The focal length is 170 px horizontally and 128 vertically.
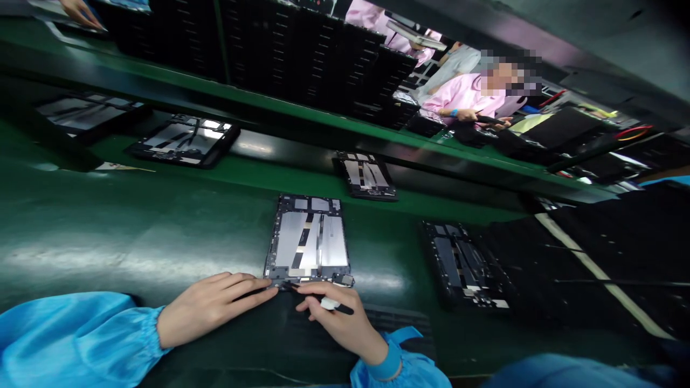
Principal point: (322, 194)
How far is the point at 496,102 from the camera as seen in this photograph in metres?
1.09

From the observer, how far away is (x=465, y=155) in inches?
41.71

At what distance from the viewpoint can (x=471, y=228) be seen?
50.9 cm

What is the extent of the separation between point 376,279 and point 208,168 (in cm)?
49.9

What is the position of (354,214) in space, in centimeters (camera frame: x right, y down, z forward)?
(8.2, 6.7, 44.3)

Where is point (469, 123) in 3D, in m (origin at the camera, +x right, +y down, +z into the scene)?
(0.933, -0.605, 1.095)

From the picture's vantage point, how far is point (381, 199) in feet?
1.63

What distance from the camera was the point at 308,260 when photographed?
314mm

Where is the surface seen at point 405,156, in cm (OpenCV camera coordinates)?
(50.9, -31.5, 105.4)

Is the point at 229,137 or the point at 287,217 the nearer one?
the point at 287,217

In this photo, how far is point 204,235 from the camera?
1.039 feet

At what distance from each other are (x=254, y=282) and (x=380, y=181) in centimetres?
46.1

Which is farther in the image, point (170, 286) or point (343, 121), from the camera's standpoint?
point (343, 121)

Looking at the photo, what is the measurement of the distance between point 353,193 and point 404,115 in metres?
0.71

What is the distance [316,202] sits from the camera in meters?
0.41

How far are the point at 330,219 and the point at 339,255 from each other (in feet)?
0.32

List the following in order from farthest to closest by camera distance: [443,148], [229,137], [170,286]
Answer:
[443,148] > [229,137] > [170,286]

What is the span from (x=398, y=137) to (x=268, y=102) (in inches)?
26.80

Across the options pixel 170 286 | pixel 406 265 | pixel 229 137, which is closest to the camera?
pixel 170 286

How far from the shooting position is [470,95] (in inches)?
41.94

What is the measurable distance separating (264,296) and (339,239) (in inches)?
7.05

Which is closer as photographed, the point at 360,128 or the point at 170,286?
the point at 170,286

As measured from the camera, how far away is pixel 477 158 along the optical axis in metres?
1.07
